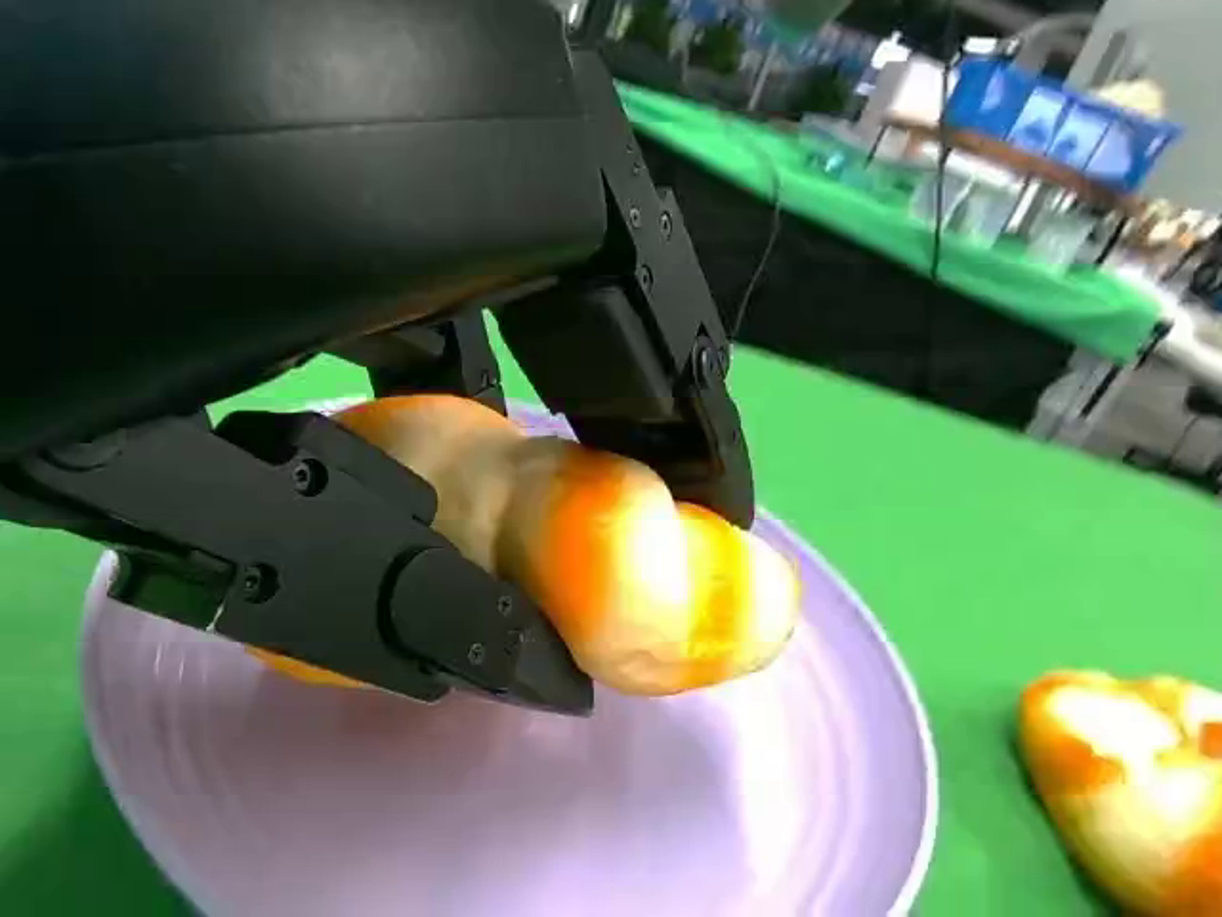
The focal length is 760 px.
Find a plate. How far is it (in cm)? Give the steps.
Pixel: (764, 803)
Opposite edges: (86, 714), (925, 714)
Size in pixels = 925 − 86 = 839 px
Real size ≈ 18.1 cm
Distance = focal length × real size / size in pixels = 760 × 18.1 / 839 = 16.4 cm
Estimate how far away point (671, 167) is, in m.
0.73
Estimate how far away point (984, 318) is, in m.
0.81
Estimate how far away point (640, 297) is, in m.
0.12
